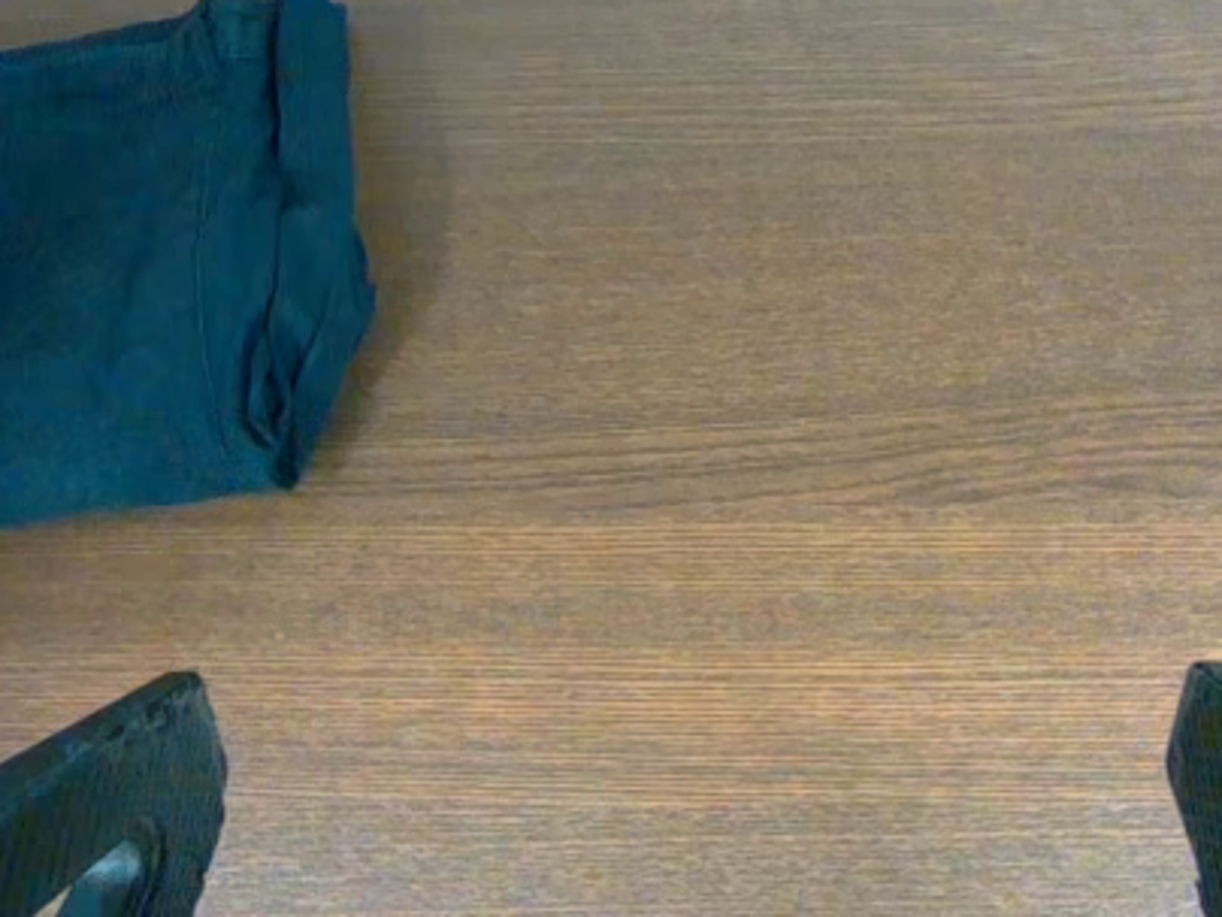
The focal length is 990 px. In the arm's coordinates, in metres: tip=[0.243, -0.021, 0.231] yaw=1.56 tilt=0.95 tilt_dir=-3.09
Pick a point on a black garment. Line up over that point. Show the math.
Black garment: pixel (52, 292)
Spot straight below the gripper: (755, 844)
Error right in the image ~ -0.274 m
Error up in the image ~ 0.192 m
Image right, in the arm's axes = (cos(yaw), sin(yaw)) = (cos(1.56), sin(1.56)) = (0.011, 1.000)
Image up, in the arm's axes = (-sin(yaw), cos(yaw)) = (-1.000, 0.011)
Move = error right * image right + error up * image up = -0.274 * (0.011, 1.000) + 0.192 * (-1.000, 0.011) = (-0.195, -0.272) m
New position = tip + move = (0.243, -0.021) + (-0.195, -0.272) = (0.048, -0.293) m
Length of the move = sqrt((-0.195)**2 + (-0.272)**2) = 0.335 m
Already lined up (within 0.02 m)? 0.335 >= 0.02, so no
